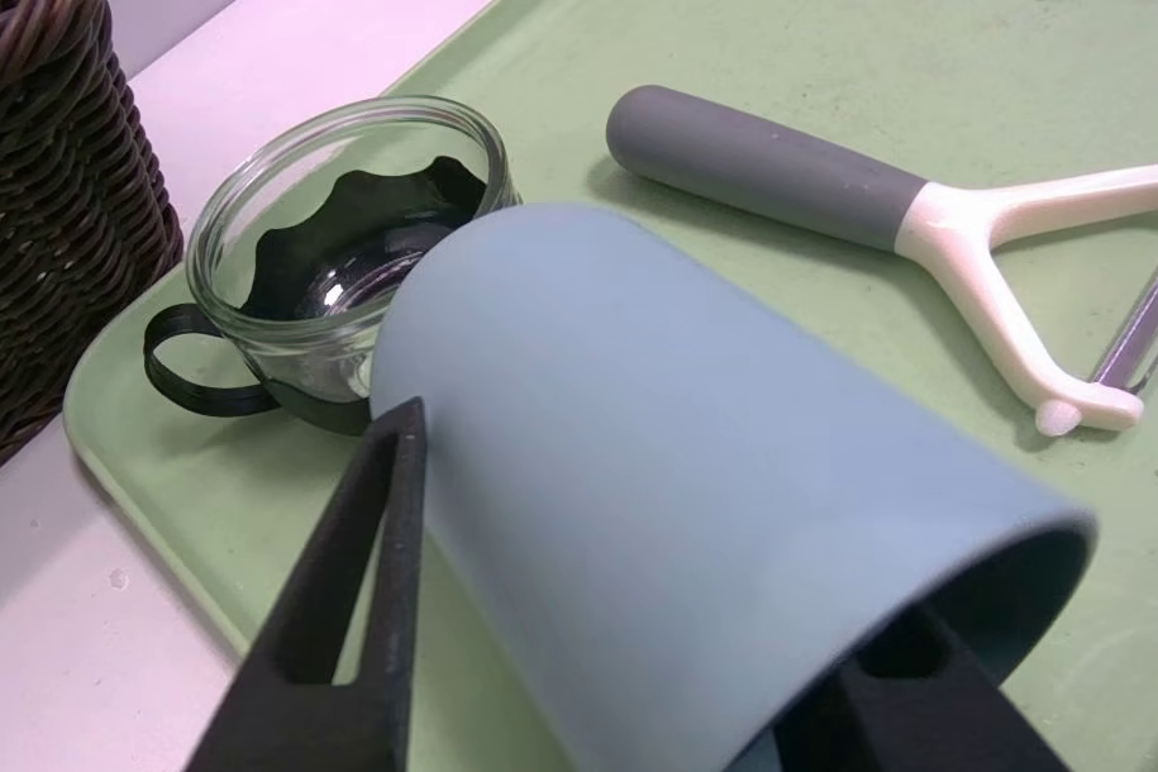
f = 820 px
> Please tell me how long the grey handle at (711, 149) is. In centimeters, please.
8.0 centimeters
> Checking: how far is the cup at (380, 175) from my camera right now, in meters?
0.207 meters
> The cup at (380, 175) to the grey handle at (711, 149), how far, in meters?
0.083 meters
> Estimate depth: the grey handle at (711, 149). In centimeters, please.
20.3 centimeters
